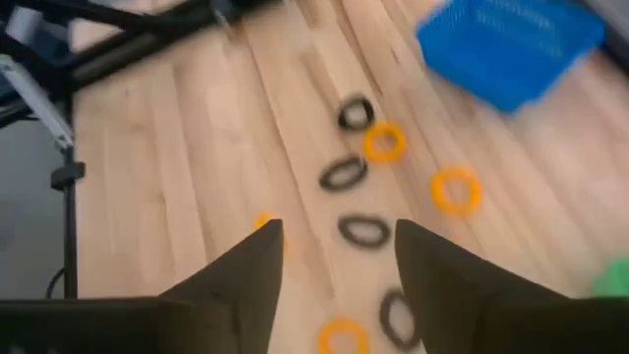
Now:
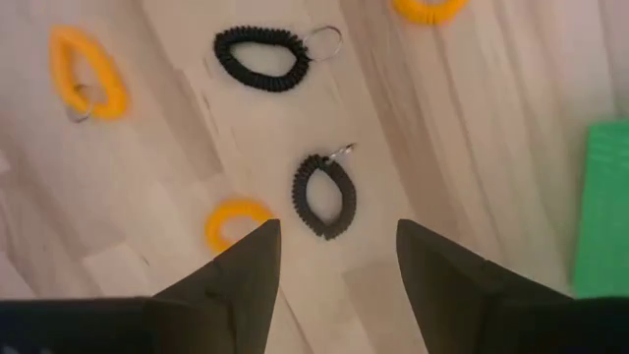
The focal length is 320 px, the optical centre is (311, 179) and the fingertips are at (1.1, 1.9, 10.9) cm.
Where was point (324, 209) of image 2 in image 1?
[402, 330]
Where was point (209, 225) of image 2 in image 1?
[322, 336]
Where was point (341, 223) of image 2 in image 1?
[415, 342]
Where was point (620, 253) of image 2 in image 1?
out of view
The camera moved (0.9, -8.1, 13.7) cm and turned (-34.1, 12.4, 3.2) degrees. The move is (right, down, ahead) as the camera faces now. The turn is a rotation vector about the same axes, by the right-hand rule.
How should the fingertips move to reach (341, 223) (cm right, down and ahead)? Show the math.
In image 1: (415, 342)
Lens distortion: small
Without the rotation = (415, 342) rotated by (34.1, -12.4, -3.2) degrees = (337, 133)
Parallax in y = 133 - 223 = -90 px
Pixels from centre = 133 - 179 = -46 px
Depth = (focal length * move down - pixels from centre * move ahead) / parallax = (320 * (-8.1) - (-46) * 13.7) / (-90) = (-2592 - (-630.2)) / (-90) = -1961.8 / (-90) = 21.8 cm
Right of the camera = (x - centre x) * depth / focal length = (341 - 311) * 21.8 / 320 = 2.0 cm
Down from the camera = (y - centre y) * depth / focal length = (223 - 179) * 21.8 / 320 = 3.0 cm
From the fingertips = (right, down, depth) - fingertips = (2.0, 3.0, 21.8) - (1.1, 1.9, 10.9) = (0.9, 1.1, 10.9) cm
If I closed now, would that point be between the fingertips? no
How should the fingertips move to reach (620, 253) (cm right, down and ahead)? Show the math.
In image 1: out of view, so can't triangulate
Estimated depth: about 18.8 cm
Right of the camera: about 18.4 cm
Down from the camera: about 4.4 cm
From the fingertips = (right, down, depth) - fingertips = (18.4, 4.4, 18.8) - (1.1, 1.9, 10.9) = (17.3, 2.5, 7.9) cm
If I closed now, would that point be between the fingertips? no
